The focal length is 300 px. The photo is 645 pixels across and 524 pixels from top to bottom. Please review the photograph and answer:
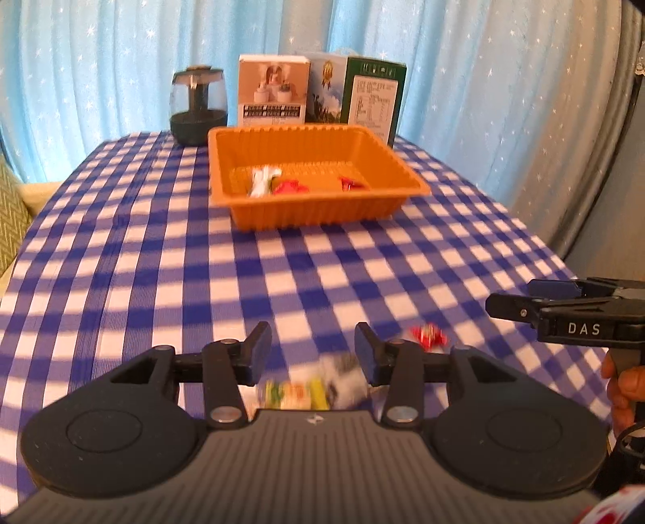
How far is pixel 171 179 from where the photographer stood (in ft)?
1.44

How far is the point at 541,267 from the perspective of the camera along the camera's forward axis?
370 millimetres

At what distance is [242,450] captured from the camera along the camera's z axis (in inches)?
1.90

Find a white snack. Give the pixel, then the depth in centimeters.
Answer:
[260, 181], 40.1 centimeters

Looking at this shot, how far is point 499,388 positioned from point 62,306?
0.35m

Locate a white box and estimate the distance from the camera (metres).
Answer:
[273, 91], 0.507 metres

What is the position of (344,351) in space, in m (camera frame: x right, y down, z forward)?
(0.026, 0.082, 0.247)

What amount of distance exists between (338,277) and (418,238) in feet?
0.47

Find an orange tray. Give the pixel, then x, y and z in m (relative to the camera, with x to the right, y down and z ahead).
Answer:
(258, 217), at (-0.065, -0.043, 0.342)

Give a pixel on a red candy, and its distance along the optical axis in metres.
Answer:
[427, 335], 0.246 metres

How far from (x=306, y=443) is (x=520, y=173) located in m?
1.30

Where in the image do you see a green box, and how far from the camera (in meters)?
[363,94], 0.478 meters

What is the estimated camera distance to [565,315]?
0.13m

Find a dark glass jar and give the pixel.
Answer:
(198, 107)

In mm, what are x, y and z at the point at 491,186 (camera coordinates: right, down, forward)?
(669, -259, 976)

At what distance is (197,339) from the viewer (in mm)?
238

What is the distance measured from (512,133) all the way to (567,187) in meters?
0.36

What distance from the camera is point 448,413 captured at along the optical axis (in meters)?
0.06

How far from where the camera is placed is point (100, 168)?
463 mm

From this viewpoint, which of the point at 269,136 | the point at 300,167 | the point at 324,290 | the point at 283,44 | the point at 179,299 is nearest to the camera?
the point at 179,299

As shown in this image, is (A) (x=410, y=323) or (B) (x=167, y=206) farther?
(B) (x=167, y=206)

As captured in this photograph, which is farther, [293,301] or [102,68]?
[102,68]

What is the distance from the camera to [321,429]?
0.182 feet
